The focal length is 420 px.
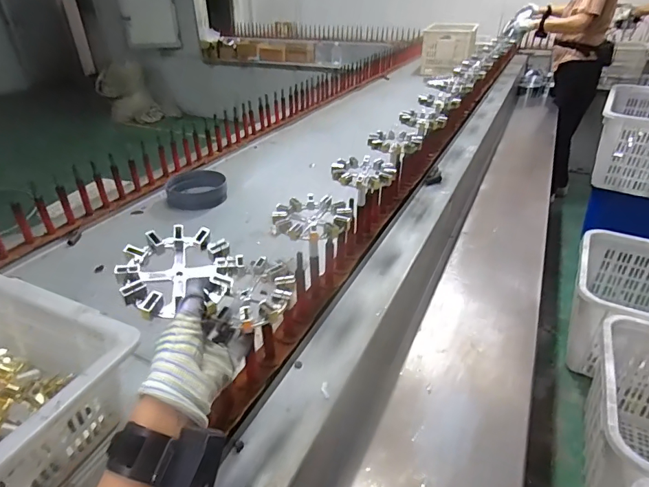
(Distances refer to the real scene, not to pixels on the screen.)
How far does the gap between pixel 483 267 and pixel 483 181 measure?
58.3cm

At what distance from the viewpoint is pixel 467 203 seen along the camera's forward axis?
147.5 cm

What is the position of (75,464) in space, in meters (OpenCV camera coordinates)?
(-0.311, 0.275, 0.516)

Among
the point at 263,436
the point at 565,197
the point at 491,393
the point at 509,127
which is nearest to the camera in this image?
the point at 263,436

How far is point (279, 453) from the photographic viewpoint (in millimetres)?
534

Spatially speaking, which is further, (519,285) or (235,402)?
(519,285)

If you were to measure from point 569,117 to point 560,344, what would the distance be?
130.3 centimetres

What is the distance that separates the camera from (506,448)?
2.352 ft

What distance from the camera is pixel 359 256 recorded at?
87.0 centimetres

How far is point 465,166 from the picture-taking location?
1.30 metres

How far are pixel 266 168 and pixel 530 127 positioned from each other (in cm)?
148.7

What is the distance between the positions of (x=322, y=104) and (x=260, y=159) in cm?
63.7

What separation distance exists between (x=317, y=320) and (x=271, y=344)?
0.11 meters

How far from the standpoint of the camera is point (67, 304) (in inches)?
22.72

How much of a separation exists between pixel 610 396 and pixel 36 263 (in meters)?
1.44

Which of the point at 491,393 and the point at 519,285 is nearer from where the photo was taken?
the point at 491,393

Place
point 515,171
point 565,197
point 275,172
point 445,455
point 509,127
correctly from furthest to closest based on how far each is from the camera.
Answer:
point 565,197, point 509,127, point 515,171, point 275,172, point 445,455

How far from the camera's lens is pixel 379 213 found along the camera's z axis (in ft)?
3.23

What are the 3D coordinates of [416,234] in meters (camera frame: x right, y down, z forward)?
(0.215, -0.020, 0.973)

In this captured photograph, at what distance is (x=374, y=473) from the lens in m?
0.69

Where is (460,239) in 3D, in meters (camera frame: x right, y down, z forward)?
(0.411, -0.012, 1.267)

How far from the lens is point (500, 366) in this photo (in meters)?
0.86

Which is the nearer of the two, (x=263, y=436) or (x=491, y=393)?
(x=263, y=436)
